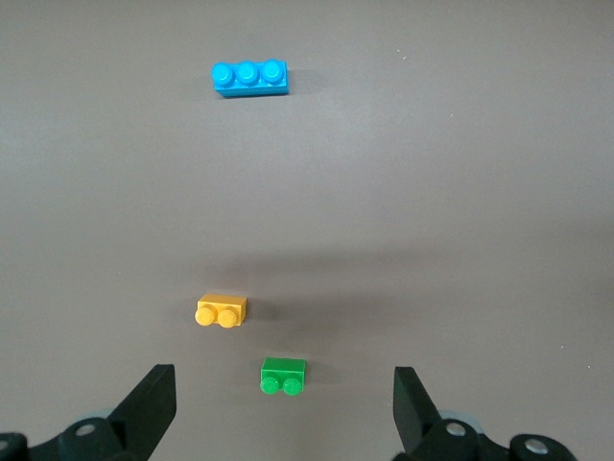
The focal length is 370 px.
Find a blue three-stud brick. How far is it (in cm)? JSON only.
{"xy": [246, 79], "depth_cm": 46.0}
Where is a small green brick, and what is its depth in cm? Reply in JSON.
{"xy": [280, 374], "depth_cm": 53.3}
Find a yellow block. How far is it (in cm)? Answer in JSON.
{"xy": [223, 309], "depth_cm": 51.7}
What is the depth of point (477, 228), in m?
0.531
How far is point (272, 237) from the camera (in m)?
0.542
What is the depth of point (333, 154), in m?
0.521
